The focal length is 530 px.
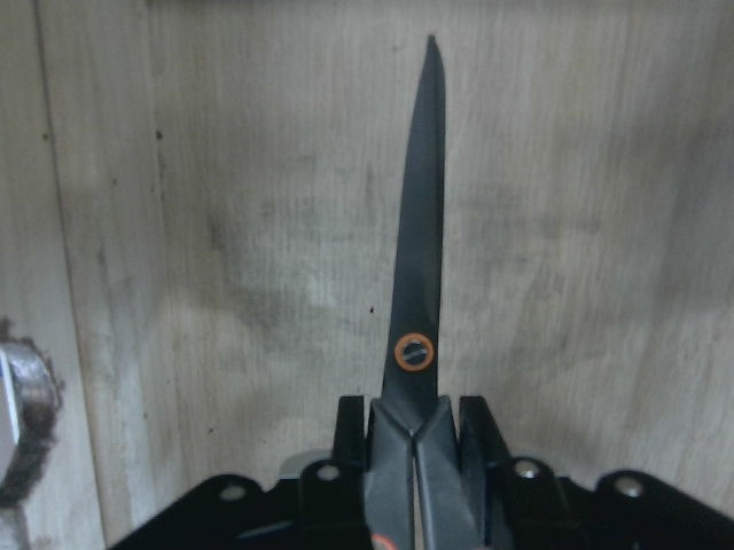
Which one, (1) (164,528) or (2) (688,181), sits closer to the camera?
(1) (164,528)

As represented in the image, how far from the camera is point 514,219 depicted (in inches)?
6.32

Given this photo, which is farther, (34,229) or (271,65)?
(271,65)

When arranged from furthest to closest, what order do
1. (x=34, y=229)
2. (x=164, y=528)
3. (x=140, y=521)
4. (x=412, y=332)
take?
1. (x=140, y=521)
2. (x=412, y=332)
3. (x=34, y=229)
4. (x=164, y=528)

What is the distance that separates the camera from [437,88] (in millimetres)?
145

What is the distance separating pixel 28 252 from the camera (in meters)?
0.116

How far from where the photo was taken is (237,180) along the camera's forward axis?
6.37 inches

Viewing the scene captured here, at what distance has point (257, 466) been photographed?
0.186m

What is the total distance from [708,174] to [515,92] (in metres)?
0.063

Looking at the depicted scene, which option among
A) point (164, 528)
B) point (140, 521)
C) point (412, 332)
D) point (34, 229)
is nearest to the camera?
point (164, 528)

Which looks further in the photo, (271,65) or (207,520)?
(271,65)

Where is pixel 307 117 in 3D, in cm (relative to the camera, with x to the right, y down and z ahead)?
(-1.9, -4.6, 15.7)

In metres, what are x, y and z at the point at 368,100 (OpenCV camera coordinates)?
(-0.001, -0.051, 0.155)

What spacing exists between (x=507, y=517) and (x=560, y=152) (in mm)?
105

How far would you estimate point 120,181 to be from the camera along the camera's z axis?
141 mm

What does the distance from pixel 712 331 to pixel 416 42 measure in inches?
5.11

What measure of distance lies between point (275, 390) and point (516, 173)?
0.104 m

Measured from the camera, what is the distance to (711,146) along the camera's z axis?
0.154m

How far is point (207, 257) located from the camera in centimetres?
16.8

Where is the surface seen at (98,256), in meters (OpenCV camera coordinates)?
(-0.069, -0.004, 0.134)

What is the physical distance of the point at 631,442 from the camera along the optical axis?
0.181m

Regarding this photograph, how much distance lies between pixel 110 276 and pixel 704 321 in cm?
17.8

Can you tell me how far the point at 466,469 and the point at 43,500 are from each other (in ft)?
0.343
